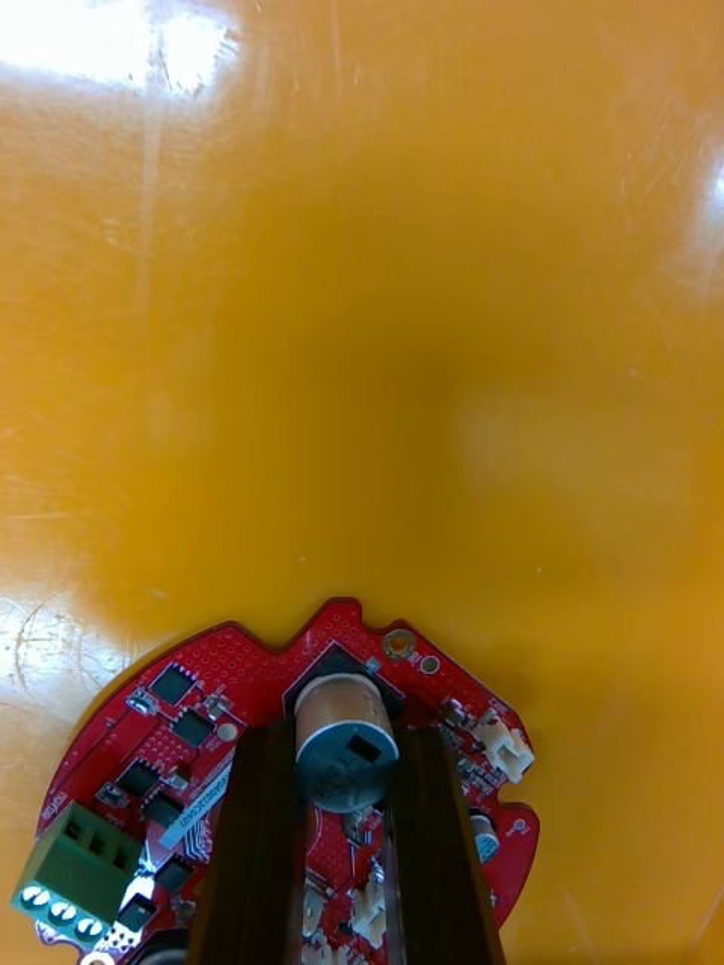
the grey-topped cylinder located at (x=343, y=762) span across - 1.5cm
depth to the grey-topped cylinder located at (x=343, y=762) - 9.3cm
